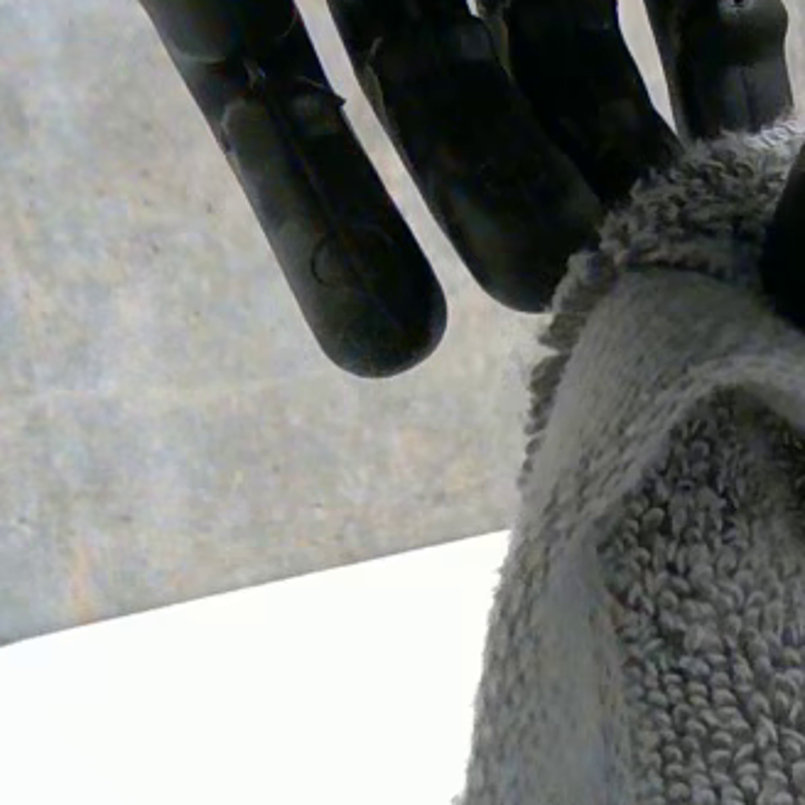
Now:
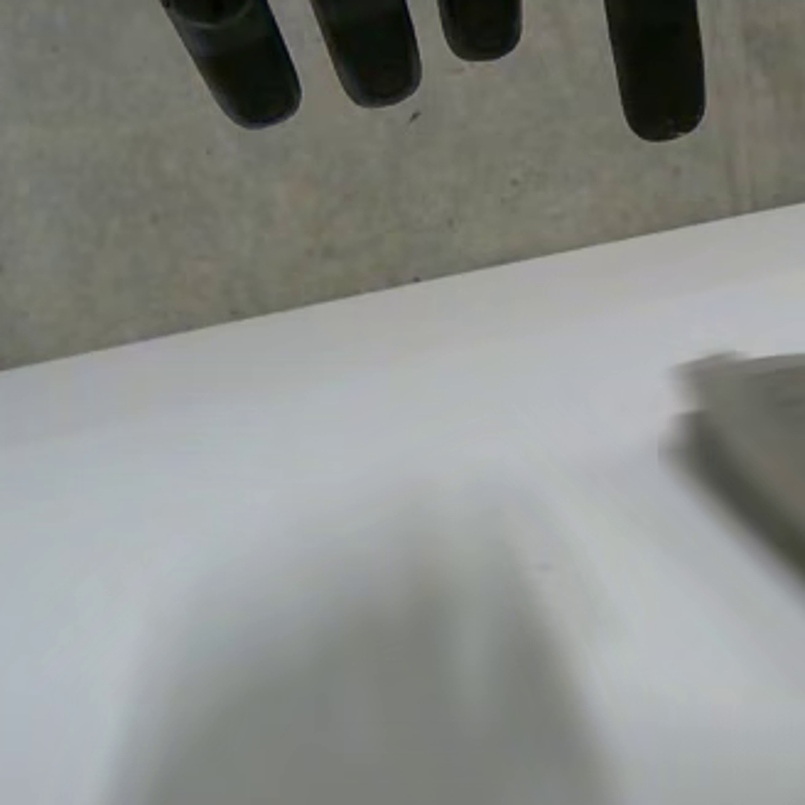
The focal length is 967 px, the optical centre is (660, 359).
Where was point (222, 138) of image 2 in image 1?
[345, 392]
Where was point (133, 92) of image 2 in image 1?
[266, 352]
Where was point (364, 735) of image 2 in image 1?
out of view
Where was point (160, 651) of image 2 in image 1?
out of view
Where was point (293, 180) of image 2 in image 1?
[410, 430]
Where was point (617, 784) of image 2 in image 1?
out of view
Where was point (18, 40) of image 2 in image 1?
[164, 308]
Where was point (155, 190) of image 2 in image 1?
[279, 442]
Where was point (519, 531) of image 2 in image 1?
out of view
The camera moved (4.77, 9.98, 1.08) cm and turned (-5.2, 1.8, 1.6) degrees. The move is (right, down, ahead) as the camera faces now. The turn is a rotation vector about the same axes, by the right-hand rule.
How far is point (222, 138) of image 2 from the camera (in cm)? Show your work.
Match in image 1: (345, 392)
Lens distortion: small
With the camera's turn undone = (345, 392) rotated by (5.2, -1.8, -1.6) degrees = (311, 313)
Disparity in y = 313 − 138 = 175 px
Pixels from centre = 313 − 359 = -46 px
Depth = (focal length × move down − pixels from centre × move ahead) ÷ disparity = (967 × 9.98 − (-46) × 1.08) ÷ 175 = (9650.66 − (-49.68)) ÷ 175 = 9700.34 ÷ 175 = 55.4 cm
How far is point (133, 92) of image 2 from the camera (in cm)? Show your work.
Match in image 1: (266, 352)
Lens distortion: small
With the camera's turn undone = (266, 352) rotated by (5.2, -1.8, -1.6) degrees = (227, 275)
Disparity in y = 275 − 92 = 183 px
Pixels from centre = 275 − 359 = -84 px
Depth = (focal length × move down − pixels from centre × move ahead) ÷ disparity = (967 × 9.98 − (-84) × 1.08) ÷ 183 = (9650.66 − (-90.72)) ÷ 183 = 9741.38 ÷ 183 = 53.2 cm
